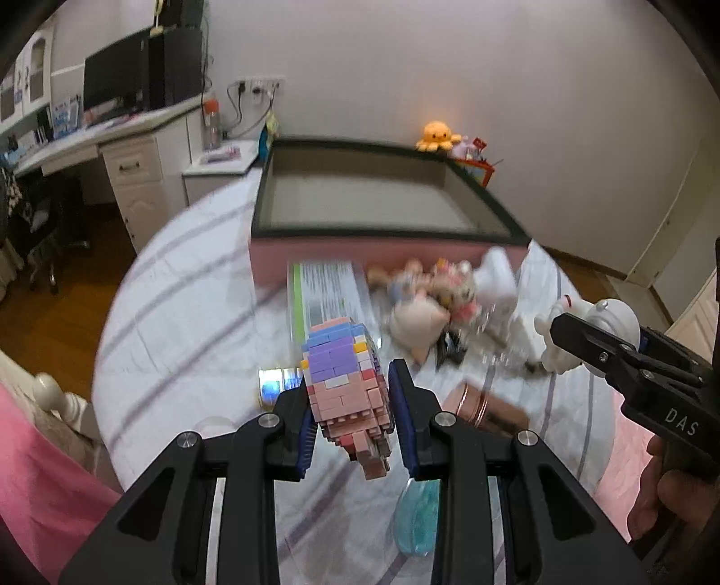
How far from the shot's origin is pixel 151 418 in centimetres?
13.5

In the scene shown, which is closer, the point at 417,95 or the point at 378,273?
the point at 378,273

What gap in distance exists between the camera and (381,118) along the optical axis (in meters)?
1.151

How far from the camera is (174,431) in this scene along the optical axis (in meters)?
0.135

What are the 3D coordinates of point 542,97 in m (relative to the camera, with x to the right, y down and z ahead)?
(1.038, -1.089, 0.944)

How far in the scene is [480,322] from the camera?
0.219m

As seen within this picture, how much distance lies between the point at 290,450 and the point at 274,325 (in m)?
0.144

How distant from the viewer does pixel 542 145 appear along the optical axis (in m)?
1.168

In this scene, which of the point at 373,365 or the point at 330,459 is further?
the point at 330,459

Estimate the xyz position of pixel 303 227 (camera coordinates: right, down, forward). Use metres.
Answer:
(-0.037, -0.052, 0.202)

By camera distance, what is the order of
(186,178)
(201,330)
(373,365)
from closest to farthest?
(373,365) < (201,330) < (186,178)

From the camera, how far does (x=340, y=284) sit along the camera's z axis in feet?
0.659

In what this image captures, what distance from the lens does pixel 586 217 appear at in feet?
4.881

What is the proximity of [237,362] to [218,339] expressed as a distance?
25mm

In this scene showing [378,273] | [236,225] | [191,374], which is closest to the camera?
[191,374]

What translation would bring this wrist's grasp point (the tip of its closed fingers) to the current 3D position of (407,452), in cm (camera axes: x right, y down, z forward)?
(1.6, 1.1, -6.0)

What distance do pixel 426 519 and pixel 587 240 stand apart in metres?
2.506

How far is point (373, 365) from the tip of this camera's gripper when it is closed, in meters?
0.042

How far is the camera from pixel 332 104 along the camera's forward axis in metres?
1.094

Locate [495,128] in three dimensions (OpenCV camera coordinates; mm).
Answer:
(765, -898, 1145)

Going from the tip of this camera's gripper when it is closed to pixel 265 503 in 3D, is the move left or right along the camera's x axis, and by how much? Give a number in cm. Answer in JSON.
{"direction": "left", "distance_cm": 1.9}

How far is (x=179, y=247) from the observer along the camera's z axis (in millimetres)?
243

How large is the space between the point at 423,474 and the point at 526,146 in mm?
1747

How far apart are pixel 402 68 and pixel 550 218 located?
4.597ft

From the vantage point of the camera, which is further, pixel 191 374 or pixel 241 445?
pixel 191 374

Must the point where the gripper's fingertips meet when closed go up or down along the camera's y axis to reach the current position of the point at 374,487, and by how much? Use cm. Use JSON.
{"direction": "down", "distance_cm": 7.9}

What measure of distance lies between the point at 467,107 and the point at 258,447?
1546mm
